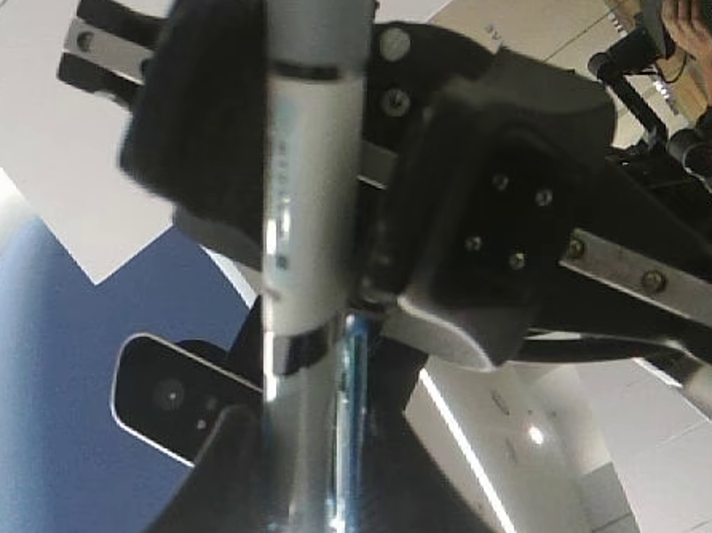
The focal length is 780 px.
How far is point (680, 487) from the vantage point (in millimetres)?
2880

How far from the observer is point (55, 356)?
2.185 m

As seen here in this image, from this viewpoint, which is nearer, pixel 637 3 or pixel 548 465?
pixel 637 3

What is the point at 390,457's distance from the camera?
0.319ft

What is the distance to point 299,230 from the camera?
0.316 feet

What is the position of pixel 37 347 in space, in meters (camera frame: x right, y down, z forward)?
(-0.888, 0.225, 2.149)

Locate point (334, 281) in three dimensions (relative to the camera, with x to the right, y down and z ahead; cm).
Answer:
(-0.3, 0.2, 10.1)

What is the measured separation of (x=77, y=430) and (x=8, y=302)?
408mm

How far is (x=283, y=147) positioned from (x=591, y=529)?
679.1 cm

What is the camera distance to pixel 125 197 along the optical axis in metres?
1.138

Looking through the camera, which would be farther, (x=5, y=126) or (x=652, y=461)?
(x=652, y=461)

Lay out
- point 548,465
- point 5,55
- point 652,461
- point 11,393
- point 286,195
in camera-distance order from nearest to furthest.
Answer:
point 286,195
point 5,55
point 11,393
point 652,461
point 548,465

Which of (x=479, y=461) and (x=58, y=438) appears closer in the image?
(x=58, y=438)

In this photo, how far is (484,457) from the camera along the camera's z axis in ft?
18.462

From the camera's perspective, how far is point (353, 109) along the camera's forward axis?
0.308ft

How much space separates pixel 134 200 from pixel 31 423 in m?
1.169

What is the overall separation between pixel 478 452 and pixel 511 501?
449mm

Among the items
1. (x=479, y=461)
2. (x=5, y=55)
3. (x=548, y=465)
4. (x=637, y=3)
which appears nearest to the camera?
(x=5, y=55)

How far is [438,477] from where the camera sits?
9.3 cm

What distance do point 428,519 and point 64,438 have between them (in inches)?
87.67

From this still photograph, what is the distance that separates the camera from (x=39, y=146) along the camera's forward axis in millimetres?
1116

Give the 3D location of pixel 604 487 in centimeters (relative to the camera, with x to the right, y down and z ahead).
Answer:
(193.2, 172.8, 627.2)

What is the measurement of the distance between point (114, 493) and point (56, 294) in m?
0.600
